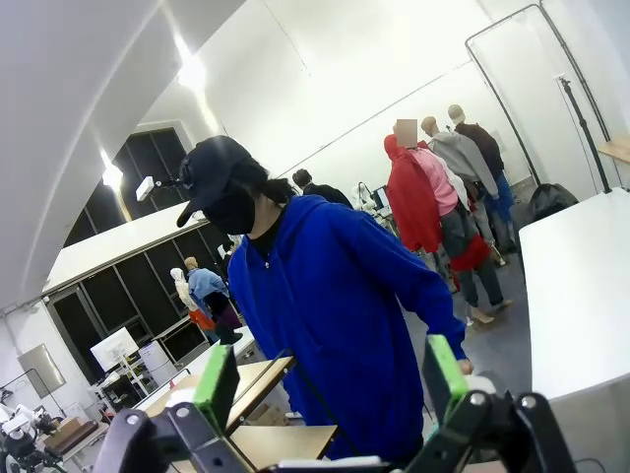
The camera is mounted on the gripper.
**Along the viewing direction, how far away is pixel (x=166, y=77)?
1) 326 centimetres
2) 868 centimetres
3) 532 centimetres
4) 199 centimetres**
4) 199 centimetres

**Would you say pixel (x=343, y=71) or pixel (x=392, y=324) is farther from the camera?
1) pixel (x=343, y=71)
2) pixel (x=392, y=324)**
1) pixel (x=343, y=71)

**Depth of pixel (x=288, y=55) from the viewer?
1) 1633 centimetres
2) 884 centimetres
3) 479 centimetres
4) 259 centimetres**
3) 479 centimetres

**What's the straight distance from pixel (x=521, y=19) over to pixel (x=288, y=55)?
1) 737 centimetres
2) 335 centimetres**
2) 335 centimetres

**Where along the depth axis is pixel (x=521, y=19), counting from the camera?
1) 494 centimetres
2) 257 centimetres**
2) 257 centimetres

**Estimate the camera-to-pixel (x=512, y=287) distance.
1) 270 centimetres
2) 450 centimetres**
1) 270 centimetres

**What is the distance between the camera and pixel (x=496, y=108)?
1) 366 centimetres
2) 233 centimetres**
1) 366 centimetres

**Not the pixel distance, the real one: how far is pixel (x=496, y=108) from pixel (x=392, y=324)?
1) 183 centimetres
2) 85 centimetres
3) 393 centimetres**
3) 393 centimetres

